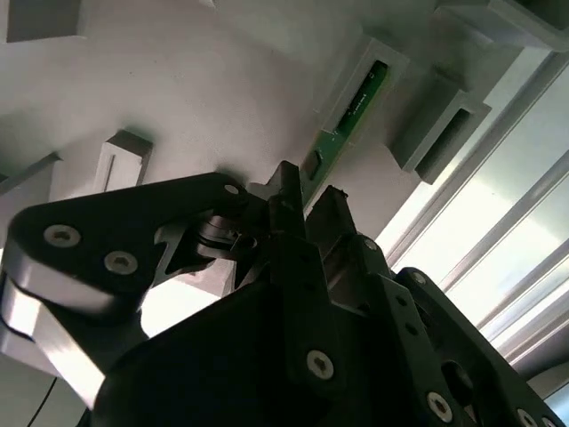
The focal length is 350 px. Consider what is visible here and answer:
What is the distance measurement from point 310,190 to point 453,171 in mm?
74

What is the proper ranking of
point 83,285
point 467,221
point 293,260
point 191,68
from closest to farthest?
point 83,285
point 293,260
point 191,68
point 467,221

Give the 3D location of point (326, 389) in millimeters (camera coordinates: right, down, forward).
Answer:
(8, 31, 61)

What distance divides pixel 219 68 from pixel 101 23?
48 millimetres

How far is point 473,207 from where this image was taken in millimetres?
179

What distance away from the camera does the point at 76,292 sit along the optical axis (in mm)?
65

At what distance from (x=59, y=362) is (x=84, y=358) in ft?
0.033

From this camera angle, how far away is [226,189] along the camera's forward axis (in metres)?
0.115

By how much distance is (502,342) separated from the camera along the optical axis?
228 millimetres

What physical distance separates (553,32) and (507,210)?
0.333 ft

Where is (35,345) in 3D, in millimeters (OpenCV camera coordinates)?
(-53, 29, 75)

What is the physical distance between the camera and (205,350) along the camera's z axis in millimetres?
66

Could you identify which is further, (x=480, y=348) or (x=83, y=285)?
(x=480, y=348)

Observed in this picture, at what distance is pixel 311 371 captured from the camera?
0.206ft

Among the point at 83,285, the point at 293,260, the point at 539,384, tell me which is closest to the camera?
the point at 83,285

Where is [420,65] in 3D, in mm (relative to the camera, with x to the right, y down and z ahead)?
(55, -58, 139)

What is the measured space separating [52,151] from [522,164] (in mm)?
223

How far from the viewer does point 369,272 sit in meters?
0.108

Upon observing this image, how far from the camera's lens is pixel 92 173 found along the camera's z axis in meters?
0.170

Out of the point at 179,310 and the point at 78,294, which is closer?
the point at 78,294

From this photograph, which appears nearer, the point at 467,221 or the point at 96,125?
the point at 96,125

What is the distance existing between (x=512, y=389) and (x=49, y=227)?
0.113m

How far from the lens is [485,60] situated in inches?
5.40
